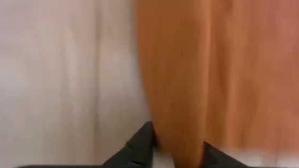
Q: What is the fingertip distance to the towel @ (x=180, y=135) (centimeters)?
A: 2.2cm.
